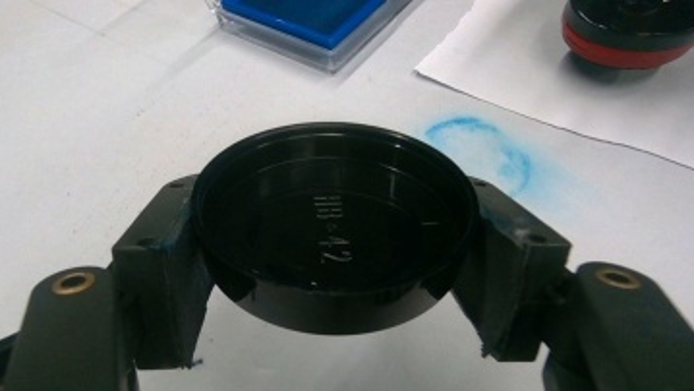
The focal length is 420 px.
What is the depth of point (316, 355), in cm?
14.3
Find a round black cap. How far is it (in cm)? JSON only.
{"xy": [333, 219], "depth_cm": 10.7}
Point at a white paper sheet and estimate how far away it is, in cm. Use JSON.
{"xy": [569, 91], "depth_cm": 18.9}
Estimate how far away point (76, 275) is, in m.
0.07
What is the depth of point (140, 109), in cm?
22.4
